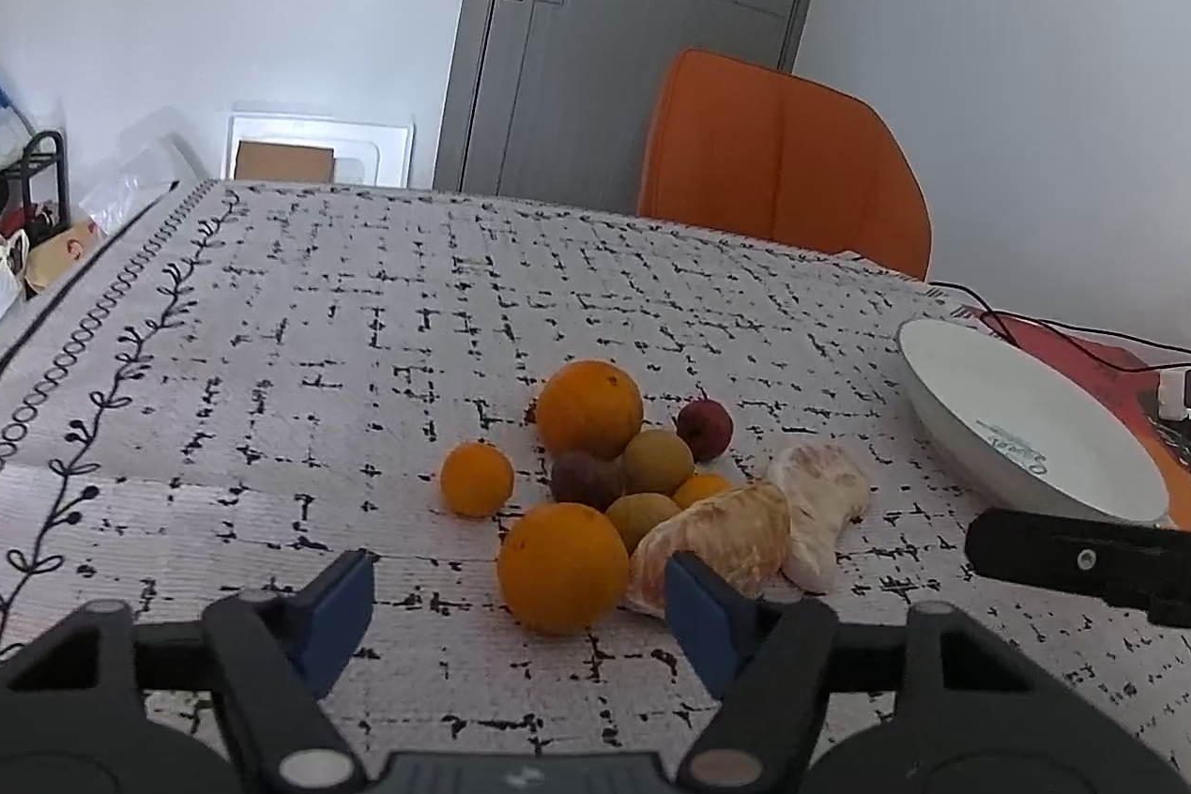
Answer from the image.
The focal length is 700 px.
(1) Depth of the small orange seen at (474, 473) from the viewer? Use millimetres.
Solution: Depth: 231 mm.
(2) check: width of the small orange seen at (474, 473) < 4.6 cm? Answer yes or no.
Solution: Yes
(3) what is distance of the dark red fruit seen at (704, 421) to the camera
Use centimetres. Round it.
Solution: Looks like 29 cm.
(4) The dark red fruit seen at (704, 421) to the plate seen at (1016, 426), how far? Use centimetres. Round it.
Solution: roughly 26 cm
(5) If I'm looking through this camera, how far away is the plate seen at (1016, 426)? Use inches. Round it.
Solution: Somewhere near 15 in.
